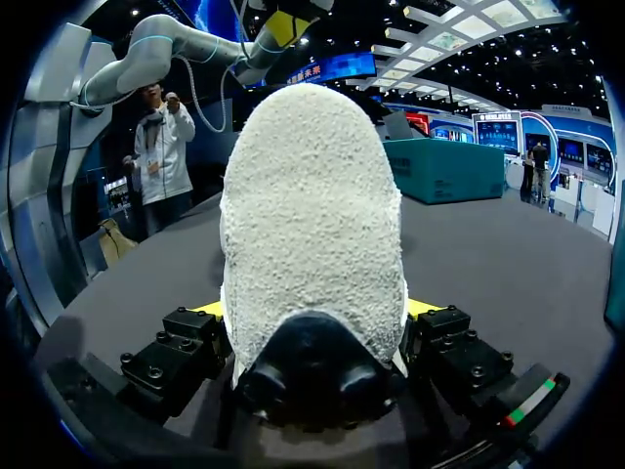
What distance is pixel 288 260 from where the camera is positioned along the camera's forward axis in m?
0.06

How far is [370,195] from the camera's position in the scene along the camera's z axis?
0.07m

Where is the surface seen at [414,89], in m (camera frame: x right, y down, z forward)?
(3.121, -4.346, 5.068)

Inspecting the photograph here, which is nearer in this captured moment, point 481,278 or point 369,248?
point 369,248

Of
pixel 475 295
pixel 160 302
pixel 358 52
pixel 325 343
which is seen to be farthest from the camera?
pixel 358 52

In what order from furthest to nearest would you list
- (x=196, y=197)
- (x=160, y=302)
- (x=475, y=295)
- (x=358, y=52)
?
(x=358, y=52)
(x=196, y=197)
(x=160, y=302)
(x=475, y=295)

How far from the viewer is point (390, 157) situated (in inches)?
21.31

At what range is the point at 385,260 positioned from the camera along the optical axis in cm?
6.7

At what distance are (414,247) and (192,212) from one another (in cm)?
56.5

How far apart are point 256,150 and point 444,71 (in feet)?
23.72

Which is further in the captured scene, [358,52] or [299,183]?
[358,52]

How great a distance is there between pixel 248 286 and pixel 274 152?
0.05 meters

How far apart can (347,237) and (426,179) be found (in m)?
0.40

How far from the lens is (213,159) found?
2.32 meters

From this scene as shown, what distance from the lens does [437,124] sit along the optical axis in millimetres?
5025

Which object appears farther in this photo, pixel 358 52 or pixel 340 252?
pixel 358 52

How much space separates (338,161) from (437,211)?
36.0cm

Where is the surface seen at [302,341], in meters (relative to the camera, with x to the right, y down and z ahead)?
(-0.004, 0.032, 0.050)

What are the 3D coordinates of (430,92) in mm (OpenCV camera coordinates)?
(3740, -4391, 5072)

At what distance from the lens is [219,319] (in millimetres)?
77

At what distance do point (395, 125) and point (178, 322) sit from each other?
973 mm

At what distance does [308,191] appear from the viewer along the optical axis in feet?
0.22

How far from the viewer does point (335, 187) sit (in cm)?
6.7
